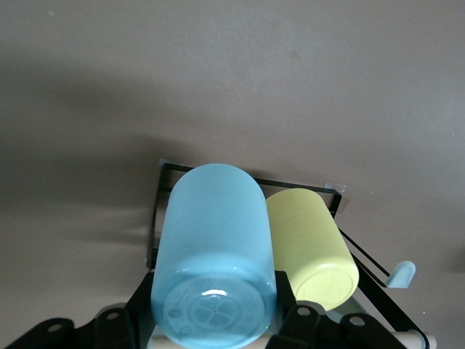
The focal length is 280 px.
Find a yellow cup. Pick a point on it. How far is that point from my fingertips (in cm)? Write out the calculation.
Where the fingertips would meet: at (217, 284), depth ≈ 16.4 cm
Yellow cup: at (308, 246), depth ≈ 20.8 cm
Forward = object depth - fingertip depth = 20.8 - 16.4 = 4.4 cm
Right of the fingertips ≈ 6.5 cm
Down from the fingertips ≈ -1.1 cm
Distance = √(forward² + right² + down²) = √(4.4² + 6.5² + (-1.1)²) = 7.9 cm
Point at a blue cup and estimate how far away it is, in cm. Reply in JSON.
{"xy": [214, 254], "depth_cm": 11.8}
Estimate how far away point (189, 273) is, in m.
0.116
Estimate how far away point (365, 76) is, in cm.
32.7
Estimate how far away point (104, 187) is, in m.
0.304
